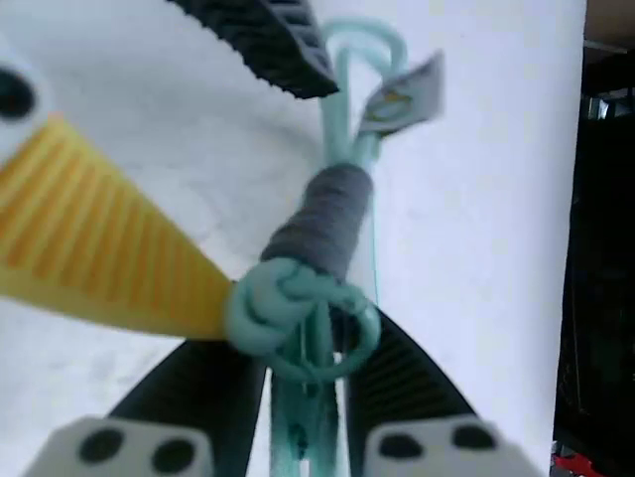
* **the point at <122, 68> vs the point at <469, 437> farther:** The point at <122, 68>.
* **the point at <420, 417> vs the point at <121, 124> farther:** The point at <121, 124>.
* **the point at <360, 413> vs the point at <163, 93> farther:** The point at <163, 93>.
